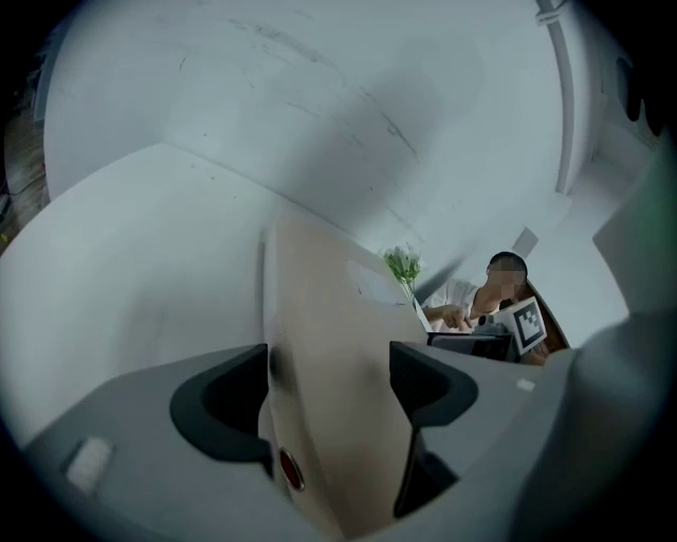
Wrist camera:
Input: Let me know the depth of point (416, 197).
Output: 43.7 cm
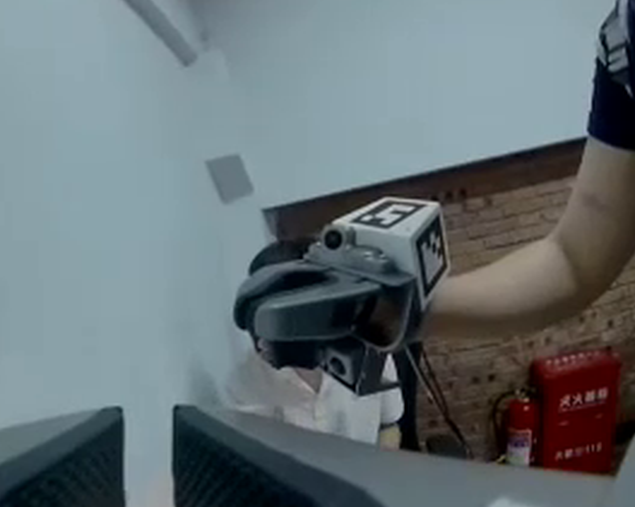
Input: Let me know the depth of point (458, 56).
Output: 168.8 cm
